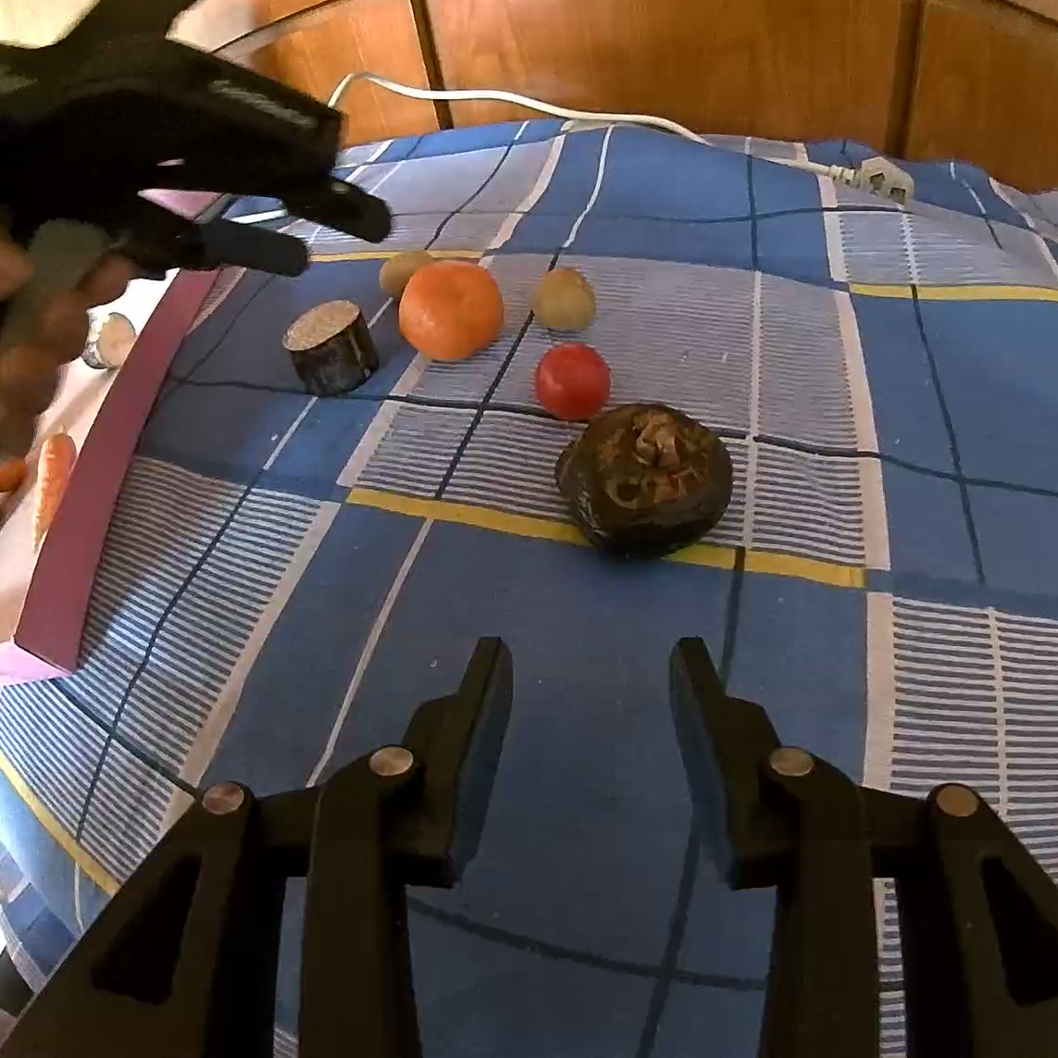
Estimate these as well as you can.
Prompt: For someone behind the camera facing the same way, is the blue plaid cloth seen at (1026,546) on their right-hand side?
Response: Yes

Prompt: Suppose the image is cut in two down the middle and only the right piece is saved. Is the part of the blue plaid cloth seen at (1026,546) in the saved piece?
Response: Yes

